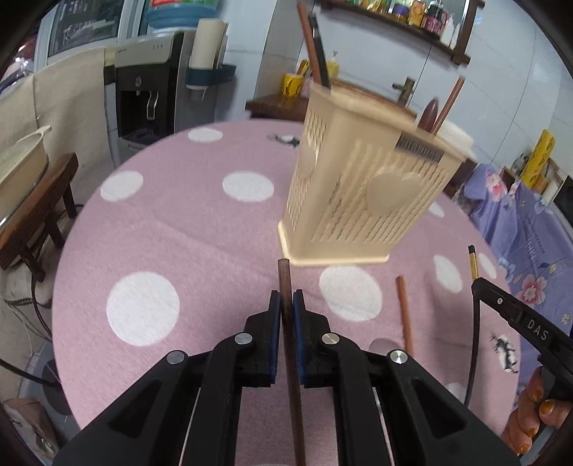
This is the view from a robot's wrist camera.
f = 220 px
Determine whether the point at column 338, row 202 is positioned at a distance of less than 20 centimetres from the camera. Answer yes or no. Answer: Yes
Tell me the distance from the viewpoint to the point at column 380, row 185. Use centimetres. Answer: 14.9 centimetres, roughly.
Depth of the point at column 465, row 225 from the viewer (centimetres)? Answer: The depth is 40.1 centimetres.
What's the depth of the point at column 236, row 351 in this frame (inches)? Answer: Maybe 2.6 inches.
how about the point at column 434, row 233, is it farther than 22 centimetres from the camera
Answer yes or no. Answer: Yes
